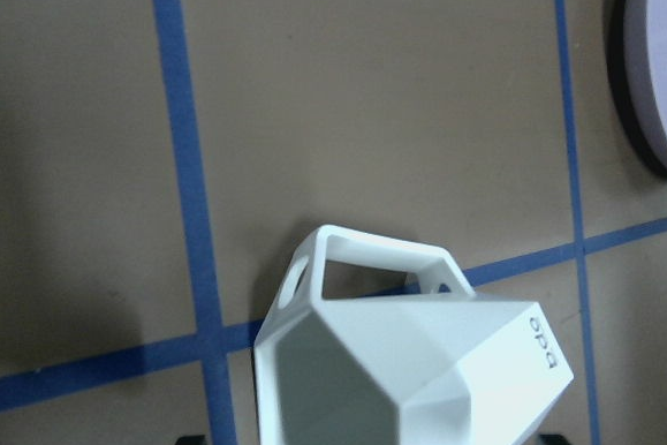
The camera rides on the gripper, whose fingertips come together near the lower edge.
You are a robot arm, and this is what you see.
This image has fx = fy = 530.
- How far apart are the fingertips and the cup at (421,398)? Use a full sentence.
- From the fingertips, the distance to the cup at (421,398) comes to 20 mm.
